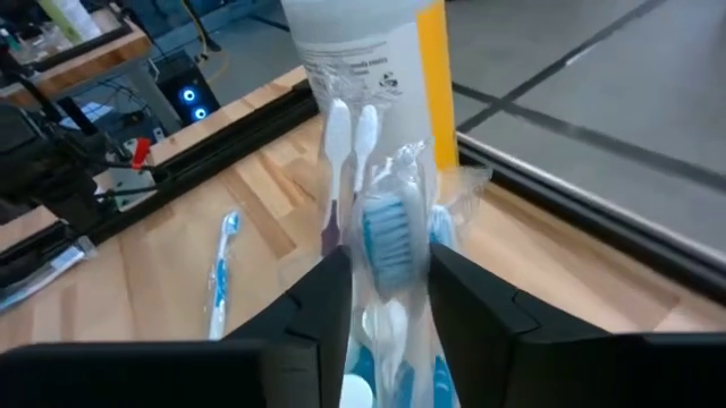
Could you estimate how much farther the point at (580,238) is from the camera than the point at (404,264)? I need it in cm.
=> Approx. 18.4 cm.
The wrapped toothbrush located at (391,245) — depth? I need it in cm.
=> Approx. 10.7 cm.
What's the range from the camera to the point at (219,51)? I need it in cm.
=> Approx. 364.3 cm.
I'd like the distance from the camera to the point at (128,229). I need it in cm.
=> Approx. 45.9 cm.
